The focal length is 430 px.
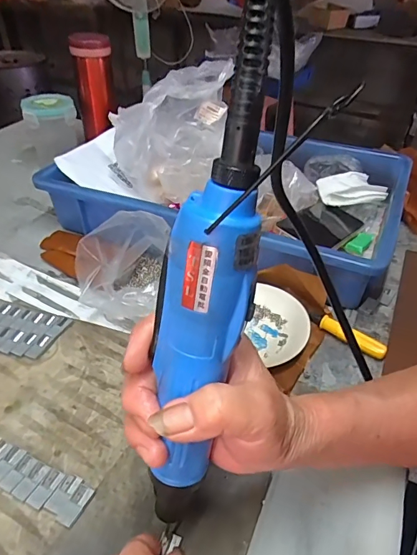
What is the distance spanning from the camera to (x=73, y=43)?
2.190 ft

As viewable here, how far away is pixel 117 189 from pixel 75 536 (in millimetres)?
438

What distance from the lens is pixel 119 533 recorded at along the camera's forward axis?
0.30 m

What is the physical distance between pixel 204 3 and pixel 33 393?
258.0cm

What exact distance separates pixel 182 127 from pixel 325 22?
1669 mm

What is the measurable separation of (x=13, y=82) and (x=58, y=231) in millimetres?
2313

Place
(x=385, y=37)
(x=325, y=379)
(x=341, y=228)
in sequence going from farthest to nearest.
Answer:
(x=385, y=37), (x=341, y=228), (x=325, y=379)

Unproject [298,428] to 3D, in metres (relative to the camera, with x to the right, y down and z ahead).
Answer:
(0.051, 0.084, 0.233)

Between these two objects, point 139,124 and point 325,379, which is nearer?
point 325,379

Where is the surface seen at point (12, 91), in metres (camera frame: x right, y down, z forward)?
(-1.126, -1.073, 2.550)

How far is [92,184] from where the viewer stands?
0.59m

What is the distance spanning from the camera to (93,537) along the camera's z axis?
29.5cm

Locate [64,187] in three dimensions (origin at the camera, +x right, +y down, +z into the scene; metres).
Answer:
(-0.174, -0.108, 0.530)

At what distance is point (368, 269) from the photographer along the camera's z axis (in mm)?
404

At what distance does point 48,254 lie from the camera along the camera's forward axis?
1.810 ft

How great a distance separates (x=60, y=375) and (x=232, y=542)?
0.706 feet

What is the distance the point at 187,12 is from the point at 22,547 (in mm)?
2454

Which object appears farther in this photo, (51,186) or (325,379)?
(51,186)

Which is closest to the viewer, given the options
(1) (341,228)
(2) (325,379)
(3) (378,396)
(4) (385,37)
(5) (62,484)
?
(3) (378,396)

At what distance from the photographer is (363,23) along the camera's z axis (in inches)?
68.83

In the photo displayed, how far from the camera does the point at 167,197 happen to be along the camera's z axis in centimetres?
60.3

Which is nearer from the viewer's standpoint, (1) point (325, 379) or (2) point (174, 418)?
(2) point (174, 418)

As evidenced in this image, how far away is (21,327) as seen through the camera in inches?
17.61
